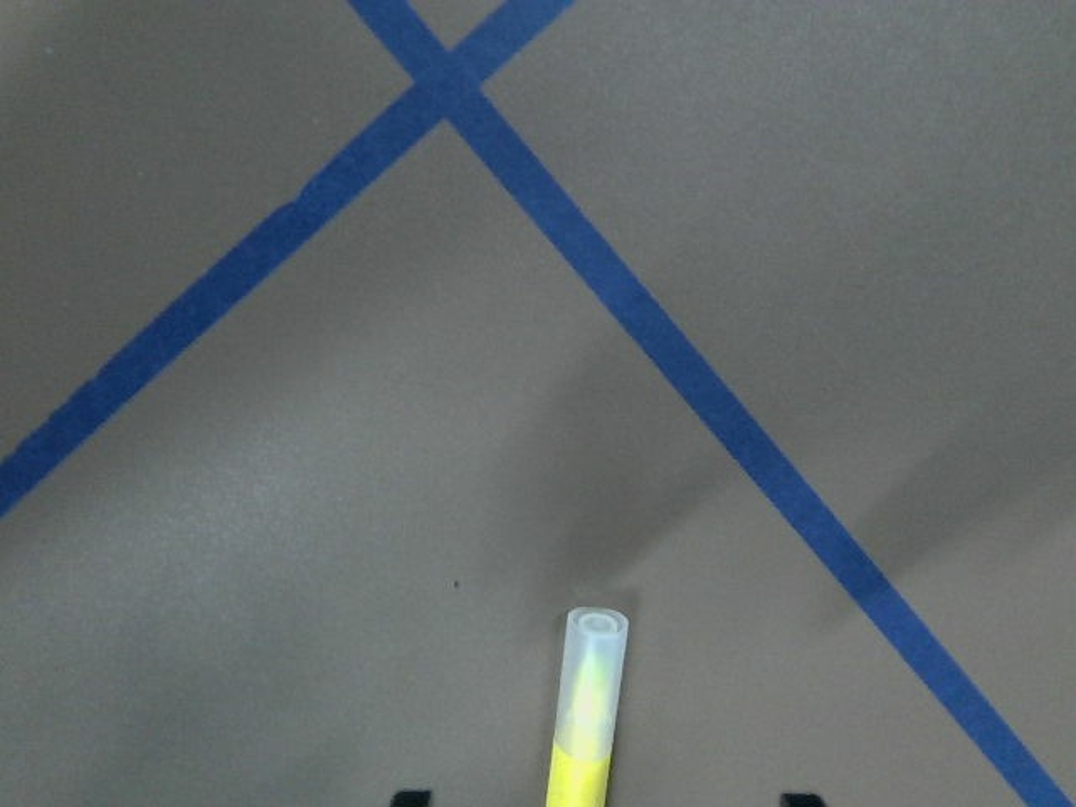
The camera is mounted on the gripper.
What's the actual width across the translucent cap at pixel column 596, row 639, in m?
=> 0.015 meters
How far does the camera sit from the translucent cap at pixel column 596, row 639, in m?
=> 0.194 meters
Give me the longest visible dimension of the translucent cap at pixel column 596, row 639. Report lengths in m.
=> 0.039 meters
